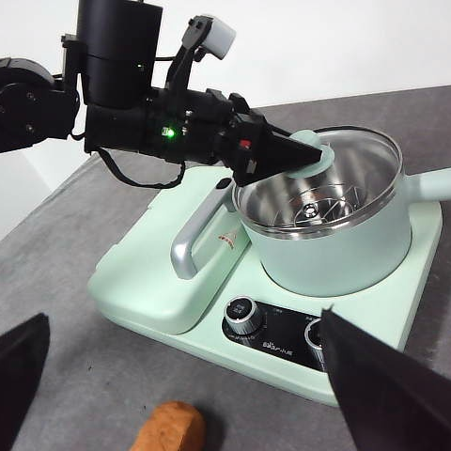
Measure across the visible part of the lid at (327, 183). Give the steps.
True size ~ 14.7 cm
Opposite edges: (260, 232), (391, 139)
Size in the image = sqrt((391 - 260)**2 + (232 - 139)**2) = 161 px
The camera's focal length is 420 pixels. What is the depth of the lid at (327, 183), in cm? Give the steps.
Depth = focal length * true size / size in the image = 420 * 14.7 / 161 = 38.3 cm
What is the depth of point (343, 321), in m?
0.11
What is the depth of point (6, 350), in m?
0.10
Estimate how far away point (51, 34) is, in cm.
103.1
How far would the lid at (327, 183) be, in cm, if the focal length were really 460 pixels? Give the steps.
Depth = focal length * true size / size in the image = 460 * 14.7 / 161 = 42.0 cm
